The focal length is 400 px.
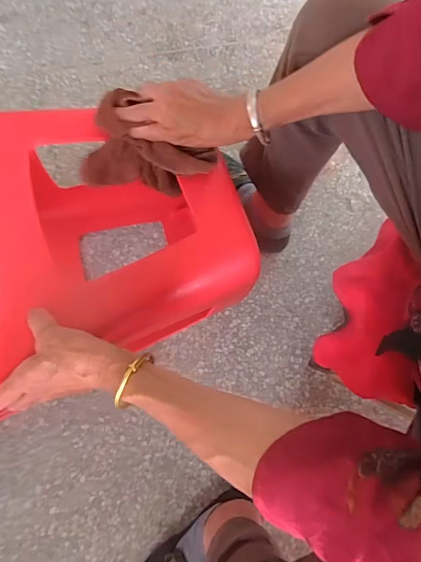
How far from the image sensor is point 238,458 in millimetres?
296

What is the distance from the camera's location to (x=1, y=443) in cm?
70.0

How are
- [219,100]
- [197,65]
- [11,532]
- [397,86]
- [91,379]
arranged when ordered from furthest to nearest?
1. [197,65]
2. [11,532]
3. [219,100]
4. [91,379]
5. [397,86]

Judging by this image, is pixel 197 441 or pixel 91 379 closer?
pixel 197 441

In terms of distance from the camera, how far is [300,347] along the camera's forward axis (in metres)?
0.756

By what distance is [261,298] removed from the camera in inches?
30.24

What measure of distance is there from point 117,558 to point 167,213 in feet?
1.941

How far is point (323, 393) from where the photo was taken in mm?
743

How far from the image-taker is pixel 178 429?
31.7 centimetres

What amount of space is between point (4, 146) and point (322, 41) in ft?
1.215

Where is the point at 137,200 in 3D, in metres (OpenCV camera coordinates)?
(-0.144, -0.163, 0.769)

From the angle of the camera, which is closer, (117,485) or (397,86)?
(397,86)

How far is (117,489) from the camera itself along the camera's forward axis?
0.701 m

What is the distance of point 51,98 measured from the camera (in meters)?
0.827

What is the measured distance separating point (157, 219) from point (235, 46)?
17.99 inches

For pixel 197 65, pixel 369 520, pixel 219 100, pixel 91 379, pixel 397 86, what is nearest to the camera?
pixel 369 520

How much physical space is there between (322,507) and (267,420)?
6.5cm

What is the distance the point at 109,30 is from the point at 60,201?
461 millimetres

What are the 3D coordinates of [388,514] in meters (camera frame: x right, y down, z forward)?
(0.098, 0.128, 0.237)

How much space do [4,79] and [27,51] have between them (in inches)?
3.43

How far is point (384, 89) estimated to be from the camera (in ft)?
1.032

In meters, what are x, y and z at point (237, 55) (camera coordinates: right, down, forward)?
(0.062, -0.521, 0.868)

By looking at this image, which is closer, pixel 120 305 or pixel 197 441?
pixel 197 441
